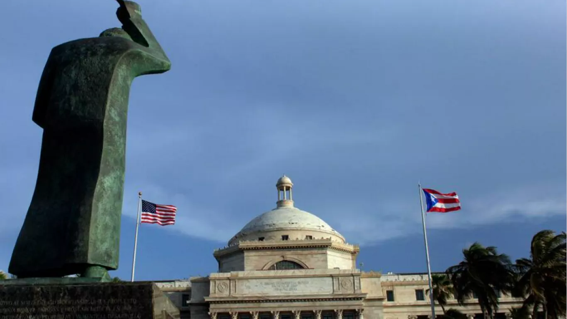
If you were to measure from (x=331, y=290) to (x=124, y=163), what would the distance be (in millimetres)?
50397

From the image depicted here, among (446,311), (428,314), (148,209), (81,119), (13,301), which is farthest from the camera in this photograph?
(428,314)

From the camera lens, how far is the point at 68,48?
8.95m

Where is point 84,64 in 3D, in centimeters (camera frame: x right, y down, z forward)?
(-315, -150, 875)

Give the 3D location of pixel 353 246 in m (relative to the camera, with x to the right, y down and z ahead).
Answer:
(8.40, 10.51, 66.88)

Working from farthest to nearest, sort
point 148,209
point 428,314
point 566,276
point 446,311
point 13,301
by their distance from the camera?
point 428,314, point 446,311, point 148,209, point 566,276, point 13,301

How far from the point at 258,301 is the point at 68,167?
49.8 meters

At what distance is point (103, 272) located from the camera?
26.3 feet

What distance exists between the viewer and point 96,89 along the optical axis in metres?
8.60

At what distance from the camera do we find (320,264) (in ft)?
202

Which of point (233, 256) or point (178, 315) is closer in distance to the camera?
point (178, 315)

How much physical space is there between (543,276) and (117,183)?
105ft

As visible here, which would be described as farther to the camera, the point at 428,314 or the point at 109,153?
the point at 428,314

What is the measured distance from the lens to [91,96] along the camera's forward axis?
8.55m

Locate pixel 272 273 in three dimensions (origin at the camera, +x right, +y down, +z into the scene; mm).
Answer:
(-1143, 11800, 57531)

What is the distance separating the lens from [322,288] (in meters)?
56.8

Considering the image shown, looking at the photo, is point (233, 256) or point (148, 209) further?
point (233, 256)

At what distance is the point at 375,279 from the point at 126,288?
55.1m

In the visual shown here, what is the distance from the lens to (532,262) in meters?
34.8

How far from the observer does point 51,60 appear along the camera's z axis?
900cm

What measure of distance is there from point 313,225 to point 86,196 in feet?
202

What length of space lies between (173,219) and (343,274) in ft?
72.7

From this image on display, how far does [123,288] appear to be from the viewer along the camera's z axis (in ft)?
23.6
